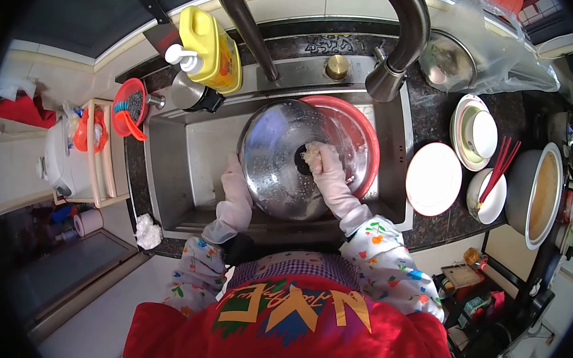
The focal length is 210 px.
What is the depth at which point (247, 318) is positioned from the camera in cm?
17.9

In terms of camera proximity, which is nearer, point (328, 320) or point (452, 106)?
point (328, 320)

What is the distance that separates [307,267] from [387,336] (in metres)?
0.21

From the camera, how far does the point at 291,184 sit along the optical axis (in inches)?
18.36

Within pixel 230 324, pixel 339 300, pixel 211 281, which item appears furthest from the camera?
pixel 211 281

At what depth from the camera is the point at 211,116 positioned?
0.67 metres

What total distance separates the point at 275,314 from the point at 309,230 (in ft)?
1.05

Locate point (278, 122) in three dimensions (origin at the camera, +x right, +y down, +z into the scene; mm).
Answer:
(-18, -127, 452)

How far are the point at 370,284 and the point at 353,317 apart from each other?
18.0 centimetres

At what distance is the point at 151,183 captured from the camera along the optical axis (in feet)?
1.74

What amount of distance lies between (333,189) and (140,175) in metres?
0.58

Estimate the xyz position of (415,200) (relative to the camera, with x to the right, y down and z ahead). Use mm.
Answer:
(309, 53, 423)

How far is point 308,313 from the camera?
0.19 m

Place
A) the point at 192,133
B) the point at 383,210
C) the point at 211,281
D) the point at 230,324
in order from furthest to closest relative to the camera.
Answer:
the point at 192,133, the point at 383,210, the point at 211,281, the point at 230,324

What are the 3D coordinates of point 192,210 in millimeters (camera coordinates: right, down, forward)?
(-359, 124, 722)

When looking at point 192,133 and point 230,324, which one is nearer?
point 230,324

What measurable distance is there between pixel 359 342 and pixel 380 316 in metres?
0.05

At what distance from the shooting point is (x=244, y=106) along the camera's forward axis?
0.62 metres

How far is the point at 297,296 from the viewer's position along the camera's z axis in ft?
0.71

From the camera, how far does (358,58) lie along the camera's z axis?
41.0 centimetres

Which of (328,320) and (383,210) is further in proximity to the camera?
(383,210)

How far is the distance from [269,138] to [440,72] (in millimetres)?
432

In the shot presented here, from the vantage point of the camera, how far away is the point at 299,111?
0.48 metres
